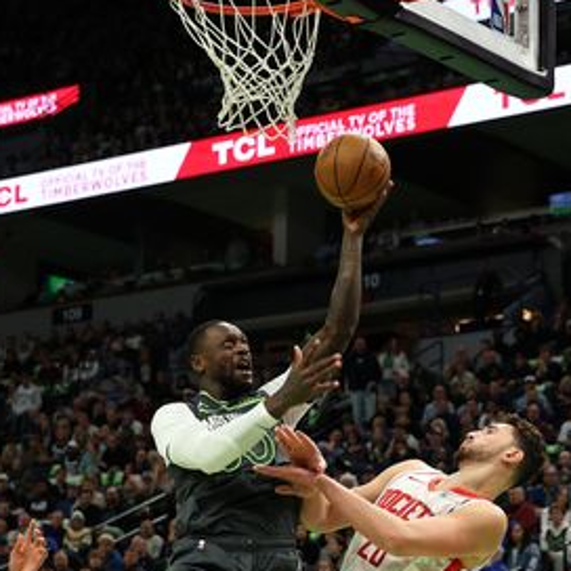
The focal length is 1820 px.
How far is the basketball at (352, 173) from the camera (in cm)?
651.6
